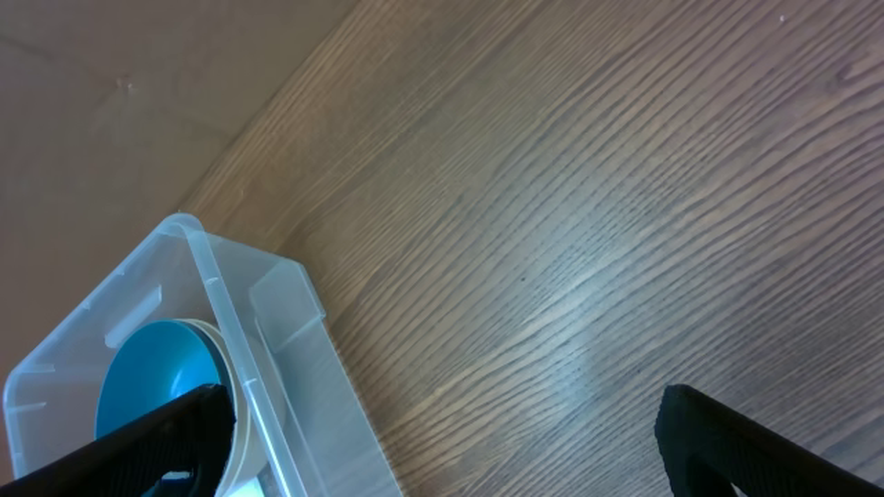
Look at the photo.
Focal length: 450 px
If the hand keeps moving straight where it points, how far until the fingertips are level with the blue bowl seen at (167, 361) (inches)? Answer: Something like 10.8 in.
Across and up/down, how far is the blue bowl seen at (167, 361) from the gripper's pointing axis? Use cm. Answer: Move the gripper 26.5 cm left and 21.0 cm down.
